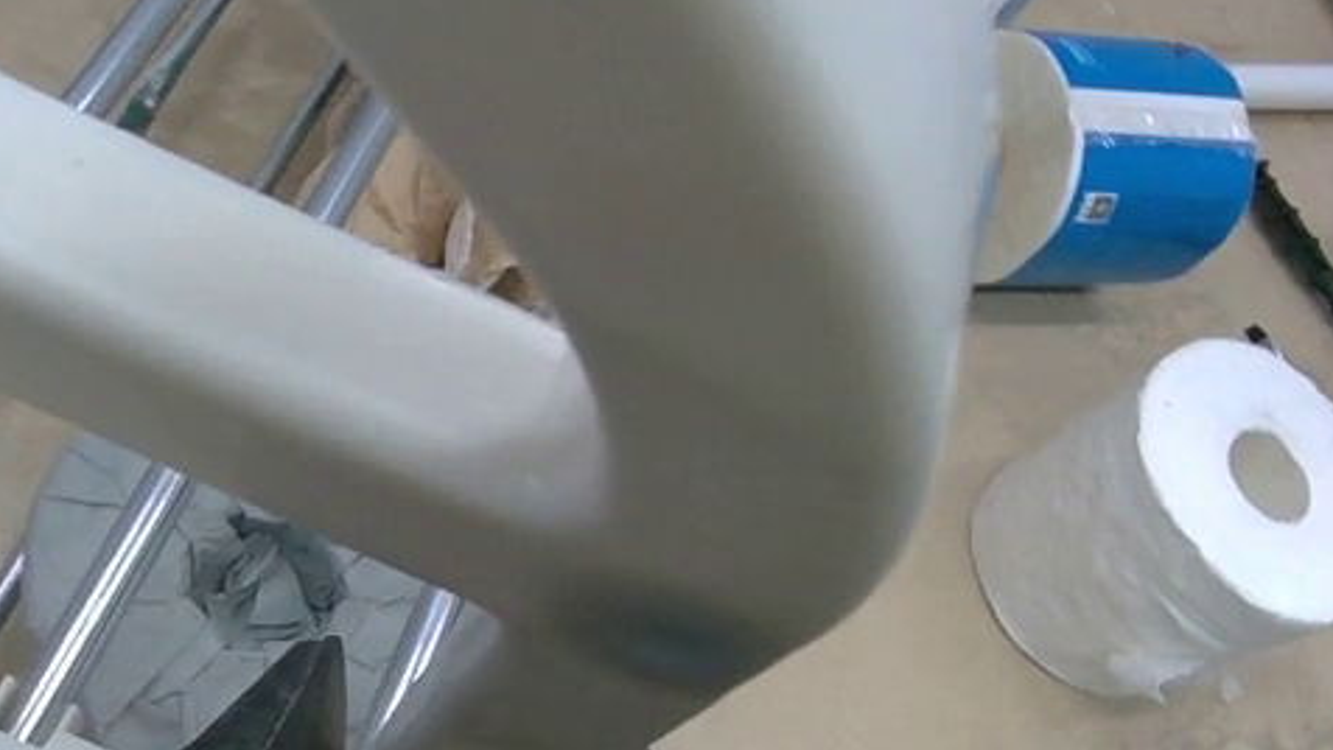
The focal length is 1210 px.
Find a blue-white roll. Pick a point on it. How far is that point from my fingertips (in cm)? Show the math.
Where the fingertips would meet: at (442, 667), depth: about 14.8 cm
Blue-white roll: at (1127, 138), depth: about 48.9 cm
Forward = object depth - fingertip depth = 48.9 - 14.8 = 34.1 cm
Right of the fingertips: about 26.2 cm
Down from the fingertips: about -15.8 cm
Straight-line distance = sqrt(forward^2 + right^2 + down^2) = sqrt(34.1^2 + 26.2^2 + (-15.8)^2) = 45.8 cm
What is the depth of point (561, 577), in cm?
7.6
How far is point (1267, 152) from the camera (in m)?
0.68
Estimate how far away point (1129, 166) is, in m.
0.49
